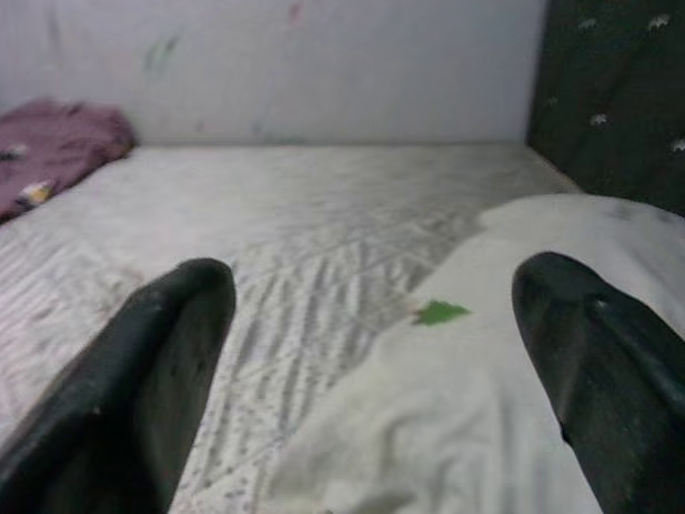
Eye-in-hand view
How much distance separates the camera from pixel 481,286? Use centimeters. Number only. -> 39.8
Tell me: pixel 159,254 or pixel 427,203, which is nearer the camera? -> pixel 159,254
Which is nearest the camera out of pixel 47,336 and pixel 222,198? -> pixel 47,336
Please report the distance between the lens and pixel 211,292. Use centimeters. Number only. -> 8.9
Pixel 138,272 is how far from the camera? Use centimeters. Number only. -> 73.1
